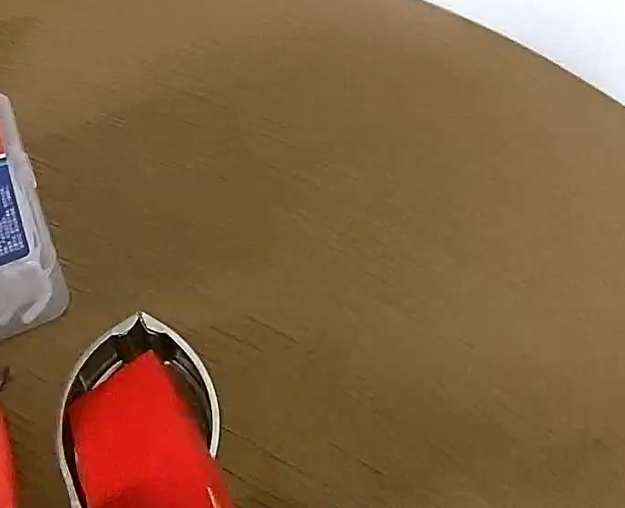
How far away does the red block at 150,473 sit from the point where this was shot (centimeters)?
11.6
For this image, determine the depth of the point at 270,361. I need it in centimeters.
17.0
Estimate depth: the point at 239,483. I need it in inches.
5.8
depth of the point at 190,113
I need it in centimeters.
22.4
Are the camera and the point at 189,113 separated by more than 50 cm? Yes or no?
No
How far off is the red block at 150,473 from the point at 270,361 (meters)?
0.061
